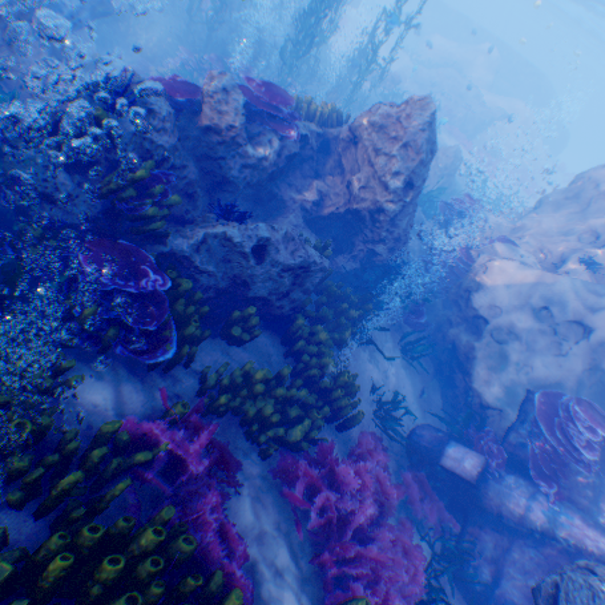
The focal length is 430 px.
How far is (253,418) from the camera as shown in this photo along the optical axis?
6.10 metres

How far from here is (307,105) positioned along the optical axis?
10.0 m

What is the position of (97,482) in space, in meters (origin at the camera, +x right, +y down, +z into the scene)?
(-1.87, 1.64, 4.33)

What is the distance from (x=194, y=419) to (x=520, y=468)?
22.5 feet

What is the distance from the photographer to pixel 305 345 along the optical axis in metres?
7.74

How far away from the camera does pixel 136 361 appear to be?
5.61 m

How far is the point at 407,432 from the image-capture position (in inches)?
388

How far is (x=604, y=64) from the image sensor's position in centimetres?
6101

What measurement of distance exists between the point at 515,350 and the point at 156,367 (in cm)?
829

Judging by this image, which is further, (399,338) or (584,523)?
(399,338)

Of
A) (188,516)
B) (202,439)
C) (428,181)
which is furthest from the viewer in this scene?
(428,181)

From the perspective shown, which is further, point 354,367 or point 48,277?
point 354,367

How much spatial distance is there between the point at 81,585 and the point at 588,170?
59.0 feet

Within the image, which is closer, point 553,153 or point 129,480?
point 129,480

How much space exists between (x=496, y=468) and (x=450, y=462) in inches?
37.0

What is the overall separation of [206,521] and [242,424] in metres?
1.79

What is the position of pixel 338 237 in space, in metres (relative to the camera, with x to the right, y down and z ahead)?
(0.91, -1.63, 10.25)

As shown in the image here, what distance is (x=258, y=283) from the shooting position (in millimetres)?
6891

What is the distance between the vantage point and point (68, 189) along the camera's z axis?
18.3 feet

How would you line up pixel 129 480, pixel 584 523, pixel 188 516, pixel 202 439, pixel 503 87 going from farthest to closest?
pixel 503 87
pixel 584 523
pixel 202 439
pixel 188 516
pixel 129 480

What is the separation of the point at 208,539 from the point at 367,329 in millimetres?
5739

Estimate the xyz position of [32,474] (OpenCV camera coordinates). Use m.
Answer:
(-2.14, 1.35, 3.79)

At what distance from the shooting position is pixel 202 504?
15.3 feet
